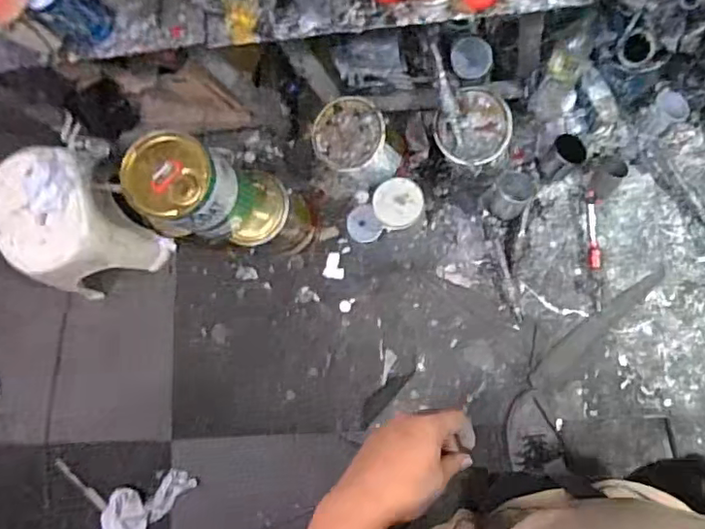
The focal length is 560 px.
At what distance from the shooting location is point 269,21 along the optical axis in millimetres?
936

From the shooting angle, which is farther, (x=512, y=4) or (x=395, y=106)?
(x=395, y=106)

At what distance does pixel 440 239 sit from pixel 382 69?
1.387ft

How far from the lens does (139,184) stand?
3.716 ft

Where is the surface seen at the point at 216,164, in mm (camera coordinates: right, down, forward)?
(-244, -188, 1141)

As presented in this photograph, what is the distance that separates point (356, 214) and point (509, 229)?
393mm

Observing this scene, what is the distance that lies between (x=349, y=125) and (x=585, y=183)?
0.570m

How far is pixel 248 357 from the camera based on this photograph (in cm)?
148.7

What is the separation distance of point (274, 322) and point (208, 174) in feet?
1.590

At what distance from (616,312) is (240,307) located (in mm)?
929

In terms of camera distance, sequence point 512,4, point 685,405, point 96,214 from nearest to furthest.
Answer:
point 512,4 → point 685,405 → point 96,214

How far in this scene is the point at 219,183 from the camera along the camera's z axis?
115.2cm

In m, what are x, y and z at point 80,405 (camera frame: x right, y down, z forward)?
(-0.711, 0.383, 1.701)

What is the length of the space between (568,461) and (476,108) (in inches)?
32.23

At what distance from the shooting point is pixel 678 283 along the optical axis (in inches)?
47.33

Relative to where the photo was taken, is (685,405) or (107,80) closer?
(685,405)

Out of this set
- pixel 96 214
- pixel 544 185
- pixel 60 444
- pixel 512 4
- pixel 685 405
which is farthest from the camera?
pixel 60 444

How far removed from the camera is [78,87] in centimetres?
140.5

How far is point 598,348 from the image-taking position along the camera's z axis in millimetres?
1228

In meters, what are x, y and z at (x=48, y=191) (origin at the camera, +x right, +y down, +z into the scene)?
(-0.662, -0.163, 1.436)

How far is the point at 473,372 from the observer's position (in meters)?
1.306

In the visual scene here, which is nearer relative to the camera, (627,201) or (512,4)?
(512,4)

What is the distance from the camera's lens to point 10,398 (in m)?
1.681
